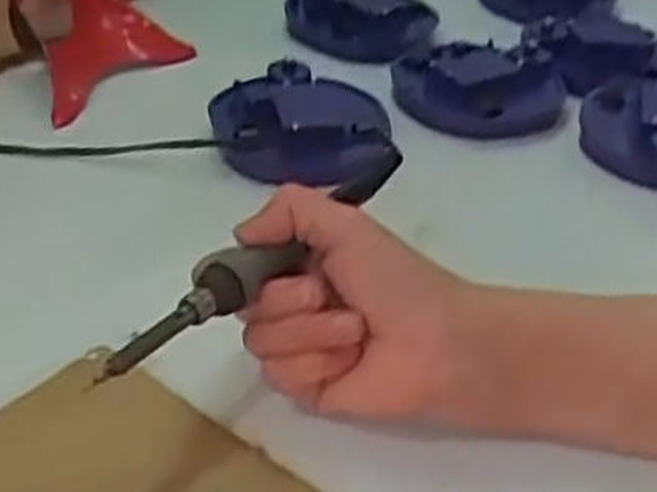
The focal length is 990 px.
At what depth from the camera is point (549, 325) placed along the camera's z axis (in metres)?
0.404

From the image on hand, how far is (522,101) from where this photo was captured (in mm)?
655

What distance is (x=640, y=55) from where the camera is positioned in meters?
0.709

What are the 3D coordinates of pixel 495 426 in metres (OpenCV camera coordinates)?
(0.069, 0.074, 0.408)

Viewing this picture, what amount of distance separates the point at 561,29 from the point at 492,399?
40.9 centimetres

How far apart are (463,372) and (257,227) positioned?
0.336ft

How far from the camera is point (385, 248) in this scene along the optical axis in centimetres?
40.0

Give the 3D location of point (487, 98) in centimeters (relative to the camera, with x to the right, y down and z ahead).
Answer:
(10.2, -9.4, 64.4)

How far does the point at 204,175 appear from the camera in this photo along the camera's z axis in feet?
1.910

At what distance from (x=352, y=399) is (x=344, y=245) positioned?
0.208 feet

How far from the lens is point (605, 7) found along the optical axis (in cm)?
81.3

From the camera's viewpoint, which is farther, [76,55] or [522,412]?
[76,55]

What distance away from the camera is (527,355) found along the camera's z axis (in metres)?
0.401

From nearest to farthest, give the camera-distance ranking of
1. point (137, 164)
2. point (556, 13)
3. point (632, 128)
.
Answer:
point (137, 164), point (632, 128), point (556, 13)

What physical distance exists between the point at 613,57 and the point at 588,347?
35.9cm

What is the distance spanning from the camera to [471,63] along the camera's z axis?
0.672 meters

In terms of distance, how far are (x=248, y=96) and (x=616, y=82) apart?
252mm

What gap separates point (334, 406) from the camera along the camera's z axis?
0.405 metres

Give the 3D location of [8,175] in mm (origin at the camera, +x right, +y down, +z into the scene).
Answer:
(-186, -41, 574)

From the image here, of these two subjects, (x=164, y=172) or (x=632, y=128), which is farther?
(x=632, y=128)

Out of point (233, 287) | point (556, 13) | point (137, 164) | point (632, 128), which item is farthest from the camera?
point (556, 13)

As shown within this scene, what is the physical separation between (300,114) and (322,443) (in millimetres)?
249
